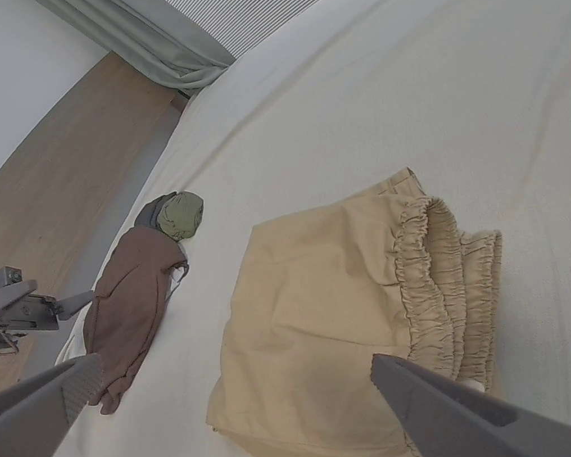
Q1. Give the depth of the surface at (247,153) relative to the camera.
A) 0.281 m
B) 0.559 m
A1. B

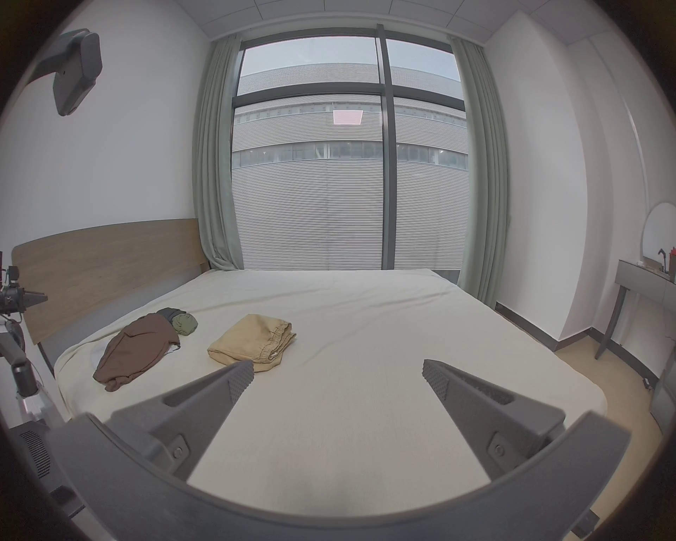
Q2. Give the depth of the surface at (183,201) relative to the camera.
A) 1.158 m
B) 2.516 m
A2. A

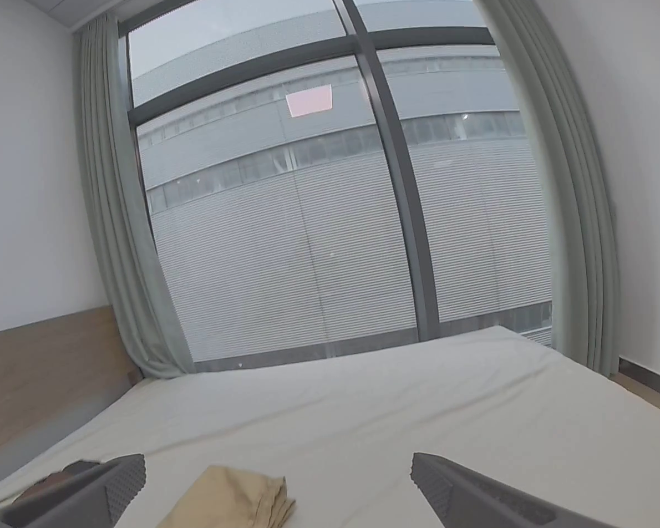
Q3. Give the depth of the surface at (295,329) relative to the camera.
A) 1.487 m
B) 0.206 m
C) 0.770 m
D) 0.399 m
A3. A

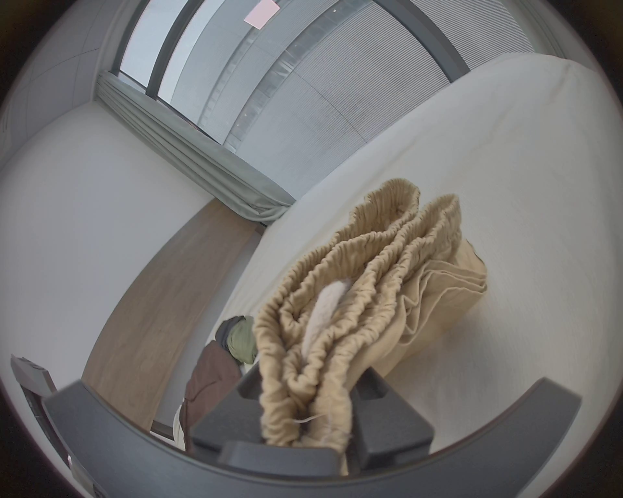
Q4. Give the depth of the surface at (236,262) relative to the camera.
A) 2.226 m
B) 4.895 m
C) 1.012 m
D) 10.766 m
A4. C

